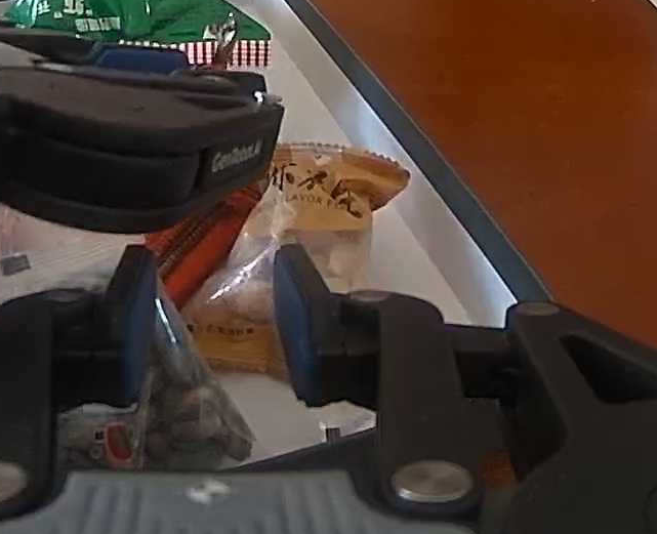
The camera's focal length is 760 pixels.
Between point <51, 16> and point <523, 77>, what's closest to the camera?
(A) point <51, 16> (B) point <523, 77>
(A) point <51, 16>
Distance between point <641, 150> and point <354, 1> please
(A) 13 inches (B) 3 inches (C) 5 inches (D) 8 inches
(D) 8 inches
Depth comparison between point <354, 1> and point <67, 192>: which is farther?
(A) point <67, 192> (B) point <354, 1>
(B) point <354, 1>
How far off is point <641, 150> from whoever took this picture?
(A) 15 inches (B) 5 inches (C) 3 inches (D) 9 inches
(A) 15 inches
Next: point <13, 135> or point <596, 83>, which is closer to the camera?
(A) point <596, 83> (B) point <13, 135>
(B) point <13, 135>
